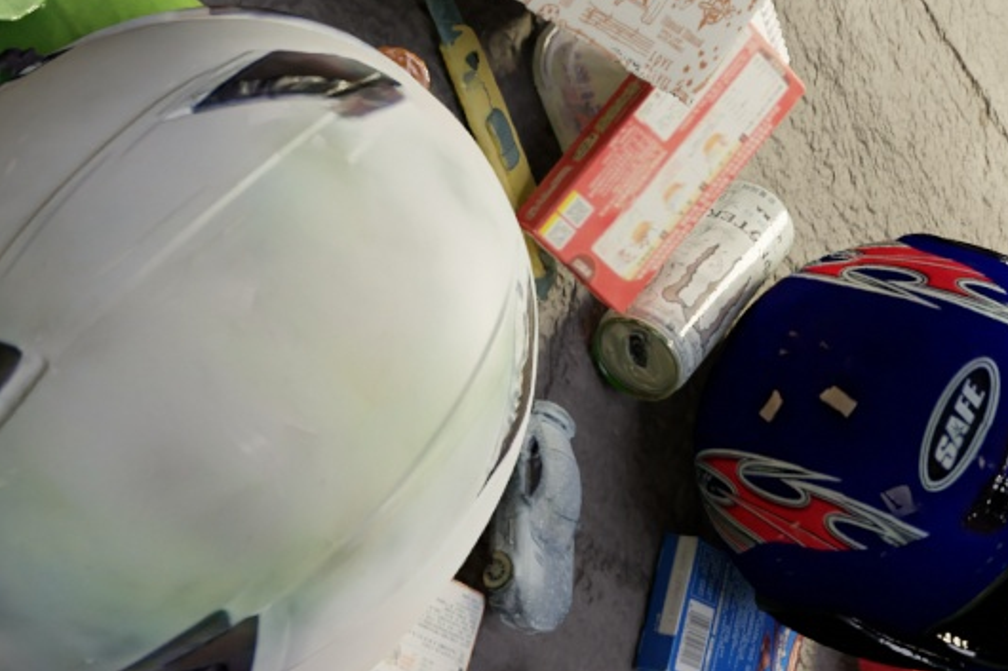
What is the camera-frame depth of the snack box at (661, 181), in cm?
88.8
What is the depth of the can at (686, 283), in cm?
98.7
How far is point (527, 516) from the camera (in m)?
0.872
